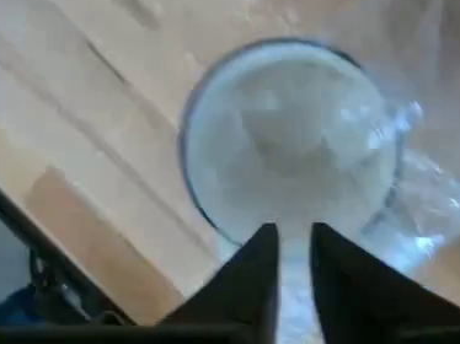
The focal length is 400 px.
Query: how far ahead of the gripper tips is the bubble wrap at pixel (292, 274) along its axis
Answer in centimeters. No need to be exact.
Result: It's 13 cm.
